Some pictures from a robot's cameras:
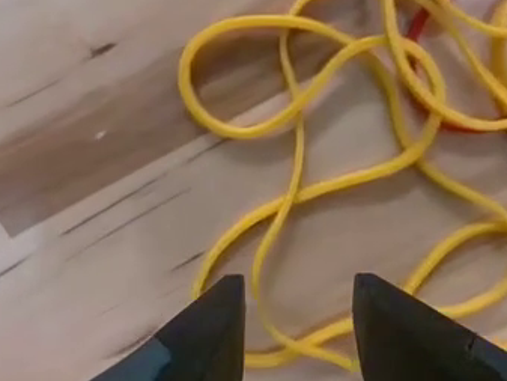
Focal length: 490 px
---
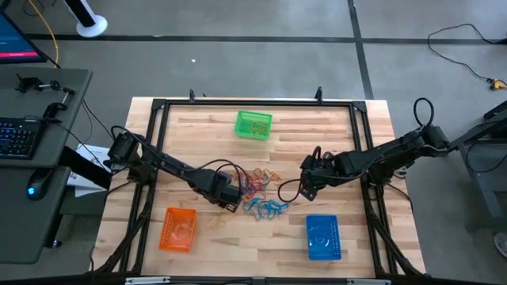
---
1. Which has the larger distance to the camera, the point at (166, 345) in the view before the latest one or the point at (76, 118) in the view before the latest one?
The point at (76, 118) in the view before the latest one
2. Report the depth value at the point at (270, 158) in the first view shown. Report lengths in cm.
Approx. 11 cm
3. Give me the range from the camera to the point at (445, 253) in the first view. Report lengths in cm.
Approx. 11 cm
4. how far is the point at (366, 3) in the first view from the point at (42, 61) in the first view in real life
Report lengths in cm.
Approx. 7 cm
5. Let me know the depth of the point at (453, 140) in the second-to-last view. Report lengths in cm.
Approx. 11 cm
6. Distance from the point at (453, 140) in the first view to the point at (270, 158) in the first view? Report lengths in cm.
Approx. 4 cm
